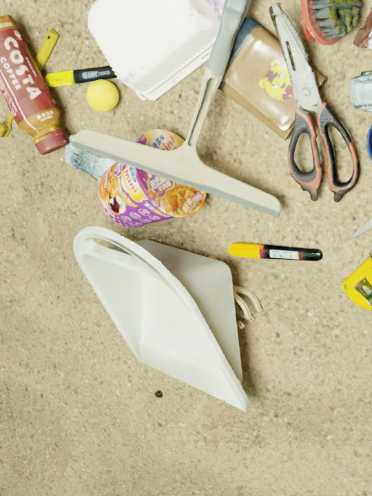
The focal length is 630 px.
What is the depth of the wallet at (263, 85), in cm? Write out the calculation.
Opposite edges: (248, 16), (287, 138)
Actual span ~ 14.4 cm
Apparent span = sqrt((287 - 248)**2 + (138 - 16)**2) = 128 px
Depth = focal length * actual span / apparent span = 630 * 14.4 / 128 = 70.9 cm
